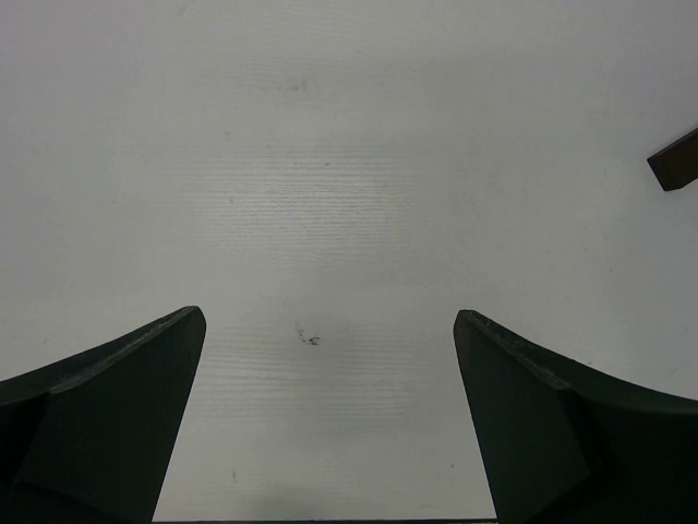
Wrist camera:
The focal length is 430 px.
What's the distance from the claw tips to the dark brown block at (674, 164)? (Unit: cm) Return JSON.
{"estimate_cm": 31.7}
